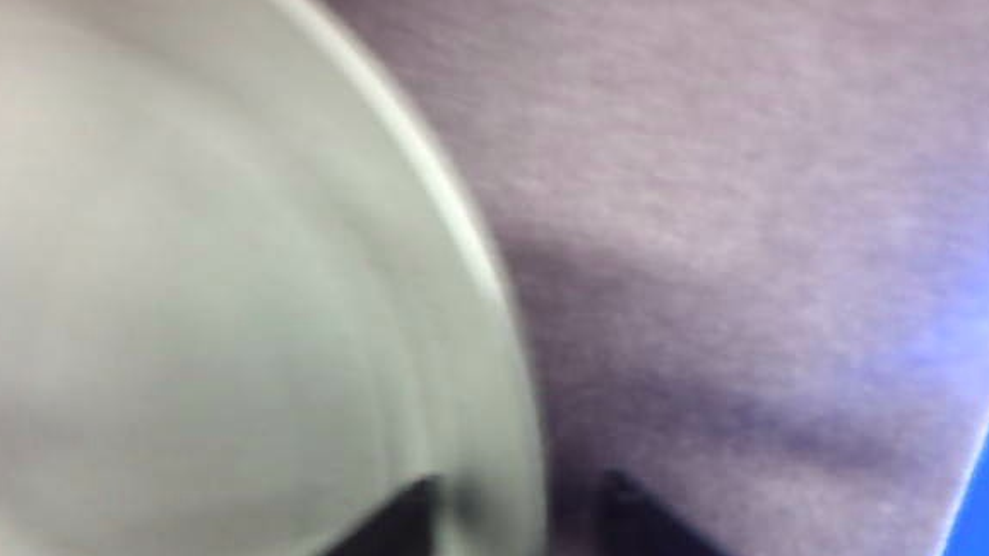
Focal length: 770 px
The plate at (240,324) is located 5.8 centimeters from the end effector's fingertips.
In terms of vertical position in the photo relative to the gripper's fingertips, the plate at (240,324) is further up.
